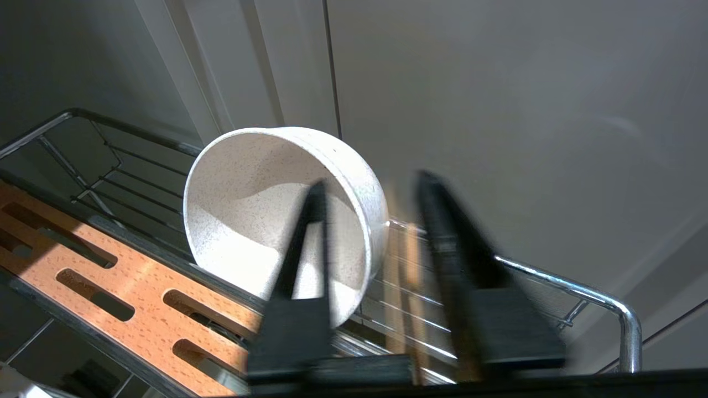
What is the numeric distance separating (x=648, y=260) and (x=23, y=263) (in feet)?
1.396

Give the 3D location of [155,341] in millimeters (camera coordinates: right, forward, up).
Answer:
(-93, 170, -65)

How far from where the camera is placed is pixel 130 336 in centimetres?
17.3

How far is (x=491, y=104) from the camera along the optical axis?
0.247m

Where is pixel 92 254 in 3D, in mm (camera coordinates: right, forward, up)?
(-158, 218, -30)

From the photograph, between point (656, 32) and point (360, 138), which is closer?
point (656, 32)

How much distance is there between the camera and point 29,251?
0.226 metres

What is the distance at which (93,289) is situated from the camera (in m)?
0.201

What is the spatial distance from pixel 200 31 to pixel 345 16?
0.109m

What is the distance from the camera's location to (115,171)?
0.358 m

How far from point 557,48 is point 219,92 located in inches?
9.74

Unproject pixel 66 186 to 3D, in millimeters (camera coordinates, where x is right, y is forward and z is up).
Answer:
(-274, 344, 17)

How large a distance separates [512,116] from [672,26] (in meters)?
0.090

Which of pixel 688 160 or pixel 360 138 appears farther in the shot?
pixel 360 138

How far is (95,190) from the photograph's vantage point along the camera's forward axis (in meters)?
0.364

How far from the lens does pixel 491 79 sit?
0.769ft

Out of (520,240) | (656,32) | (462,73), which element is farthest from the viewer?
(520,240)

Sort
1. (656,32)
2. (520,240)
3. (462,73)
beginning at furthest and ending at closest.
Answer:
(520,240), (462,73), (656,32)

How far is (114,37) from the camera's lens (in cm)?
26.0

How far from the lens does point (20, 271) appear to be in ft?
0.694

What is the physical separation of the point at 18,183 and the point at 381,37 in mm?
287

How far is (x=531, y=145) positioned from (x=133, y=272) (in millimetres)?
266

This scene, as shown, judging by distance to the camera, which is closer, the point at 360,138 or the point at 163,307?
the point at 163,307
